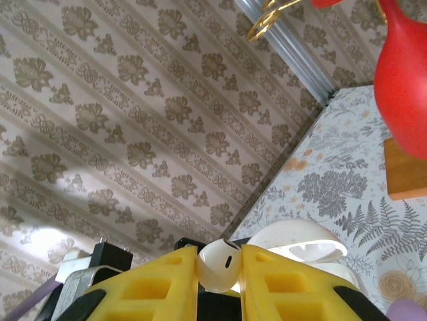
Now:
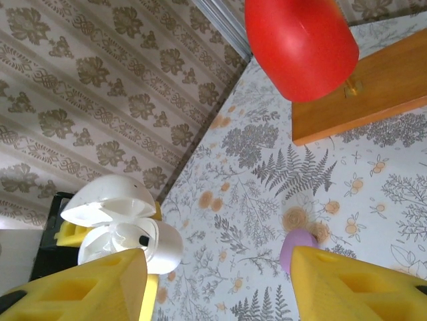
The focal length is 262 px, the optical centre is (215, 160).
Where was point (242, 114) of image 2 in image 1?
[321, 159]
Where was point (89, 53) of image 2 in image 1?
[177, 93]
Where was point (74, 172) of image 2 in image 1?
[149, 201]
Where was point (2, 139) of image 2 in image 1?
[95, 165]
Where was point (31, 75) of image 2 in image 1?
[127, 111]
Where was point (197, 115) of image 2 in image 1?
[269, 155]
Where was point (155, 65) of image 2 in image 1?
[234, 105]
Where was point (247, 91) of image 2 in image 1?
[326, 136]
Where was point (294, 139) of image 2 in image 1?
[390, 192]
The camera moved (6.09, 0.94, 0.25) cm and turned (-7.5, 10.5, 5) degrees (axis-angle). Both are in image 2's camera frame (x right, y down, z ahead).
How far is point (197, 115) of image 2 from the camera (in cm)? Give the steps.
Same point in image 1: (269, 155)
Lens distortion: small
Corrected for the turn = (269, 155) rotated by (7.5, -10.5, -5) degrees = (218, 118)
Disparity in x = 218 - 197 = 21 px
Pixels from centre = 218 - 215 = 3 px
Depth = (focal length · move right - pixels from centre · move ahead) / disparity = (262 · 6.09 - 3 · 0.25) / 21 = (1595.58 - 0.75) / 21 = 1594.83 / 21 = 75.9 cm
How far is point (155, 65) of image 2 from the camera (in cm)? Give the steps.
Same point in image 1: (234, 105)
Lens distortion: small
Corrected for the turn = (234, 105) rotated by (7.5, -10.5, -5) degrees = (179, 68)
Disparity in x = 179 - 155 = 24 px
Pixels from centre = 179 - 215 = -36 px
Depth = (focal length · move right - pixels from centre · move ahead) / disparity = (262 · 6.09 - (-36) · 0.25) / 24 = (1595.58 - (-9)) / 24 = 1604.58 / 24 = 66.9 cm
